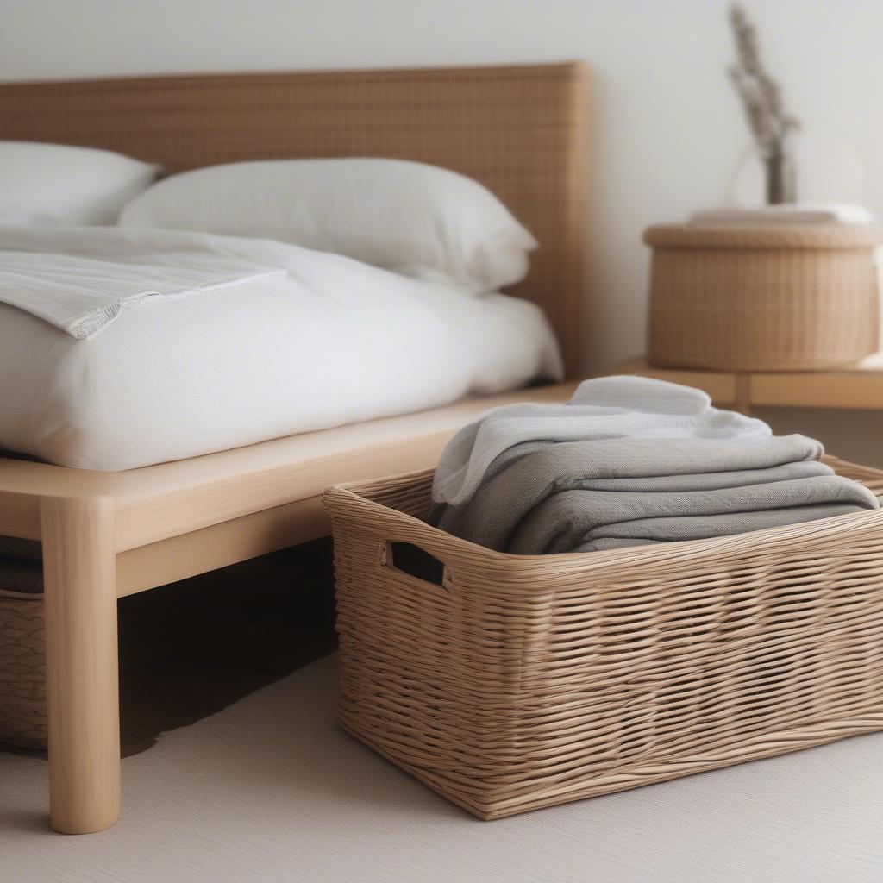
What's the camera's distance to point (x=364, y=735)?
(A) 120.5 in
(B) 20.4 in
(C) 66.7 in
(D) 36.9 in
C

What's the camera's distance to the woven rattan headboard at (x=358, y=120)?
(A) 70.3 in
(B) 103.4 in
B

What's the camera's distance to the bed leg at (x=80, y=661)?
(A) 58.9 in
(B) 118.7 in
A

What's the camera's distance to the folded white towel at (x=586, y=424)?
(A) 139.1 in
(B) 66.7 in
B

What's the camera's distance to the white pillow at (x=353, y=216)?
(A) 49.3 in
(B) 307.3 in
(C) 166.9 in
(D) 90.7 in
D

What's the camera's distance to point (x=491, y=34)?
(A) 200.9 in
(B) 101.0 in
B

